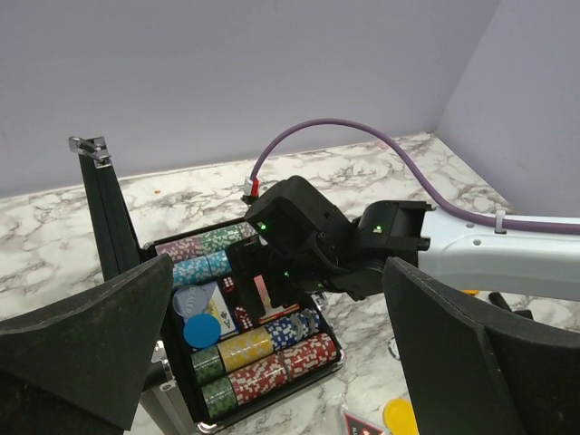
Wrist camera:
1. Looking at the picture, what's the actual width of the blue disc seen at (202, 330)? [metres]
0.047 metres.
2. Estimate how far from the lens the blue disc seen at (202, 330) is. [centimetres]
48.3 centimetres.
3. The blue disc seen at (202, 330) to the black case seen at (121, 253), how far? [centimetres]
21.5 centimetres.
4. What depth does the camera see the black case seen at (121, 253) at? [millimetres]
307 millimetres.
